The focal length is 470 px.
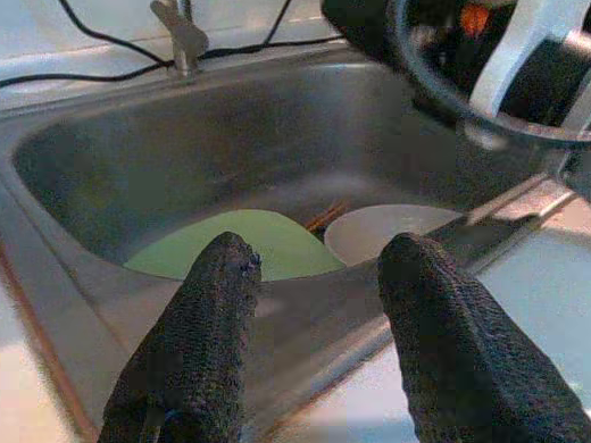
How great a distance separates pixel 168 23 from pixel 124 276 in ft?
1.178

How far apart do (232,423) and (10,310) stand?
0.161 meters

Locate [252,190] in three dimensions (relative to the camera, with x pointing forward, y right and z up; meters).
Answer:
(0.597, -0.056, 0.040)

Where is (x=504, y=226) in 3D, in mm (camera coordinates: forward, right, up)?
(237, 105, -3)

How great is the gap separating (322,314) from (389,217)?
1.122 feet

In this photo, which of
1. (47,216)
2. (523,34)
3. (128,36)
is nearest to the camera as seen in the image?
(523,34)

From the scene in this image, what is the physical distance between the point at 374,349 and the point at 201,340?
115mm

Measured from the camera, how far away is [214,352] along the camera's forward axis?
66 millimetres

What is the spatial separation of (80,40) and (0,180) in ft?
0.890

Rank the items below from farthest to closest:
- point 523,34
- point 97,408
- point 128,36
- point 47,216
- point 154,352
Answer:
point 128,36, point 47,216, point 523,34, point 97,408, point 154,352

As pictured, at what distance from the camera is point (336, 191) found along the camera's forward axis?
0.640 metres

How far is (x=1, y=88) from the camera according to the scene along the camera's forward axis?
1.482 feet

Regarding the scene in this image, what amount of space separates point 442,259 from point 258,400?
0.083 meters

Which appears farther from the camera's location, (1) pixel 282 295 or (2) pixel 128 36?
(2) pixel 128 36

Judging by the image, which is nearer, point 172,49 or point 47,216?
point 47,216

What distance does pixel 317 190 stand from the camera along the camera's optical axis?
63.6 centimetres

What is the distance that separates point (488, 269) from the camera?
0.701ft

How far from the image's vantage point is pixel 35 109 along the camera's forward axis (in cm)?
41.6

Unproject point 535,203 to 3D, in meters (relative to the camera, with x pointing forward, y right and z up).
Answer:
(0.261, 0.134, 0.010)

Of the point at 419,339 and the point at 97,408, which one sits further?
the point at 97,408

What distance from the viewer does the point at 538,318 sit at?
0.187m

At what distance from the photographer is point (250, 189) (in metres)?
0.594

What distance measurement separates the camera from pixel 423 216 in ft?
1.668
